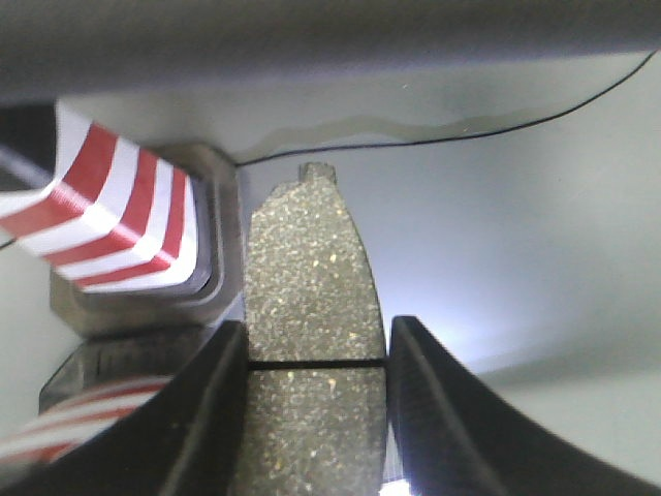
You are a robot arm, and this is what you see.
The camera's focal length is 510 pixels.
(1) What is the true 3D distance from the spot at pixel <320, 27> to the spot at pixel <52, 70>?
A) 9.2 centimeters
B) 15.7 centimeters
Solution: B)
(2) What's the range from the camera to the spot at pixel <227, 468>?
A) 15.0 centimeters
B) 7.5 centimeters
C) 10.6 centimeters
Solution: C)
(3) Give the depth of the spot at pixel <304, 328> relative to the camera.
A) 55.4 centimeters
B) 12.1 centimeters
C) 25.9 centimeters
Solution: B)
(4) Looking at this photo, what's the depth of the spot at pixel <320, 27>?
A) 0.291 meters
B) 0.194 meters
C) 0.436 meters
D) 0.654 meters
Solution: A)
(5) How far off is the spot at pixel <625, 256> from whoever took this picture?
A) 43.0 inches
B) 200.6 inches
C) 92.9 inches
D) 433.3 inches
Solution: A)
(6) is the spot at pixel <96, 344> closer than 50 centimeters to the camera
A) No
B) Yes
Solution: A)
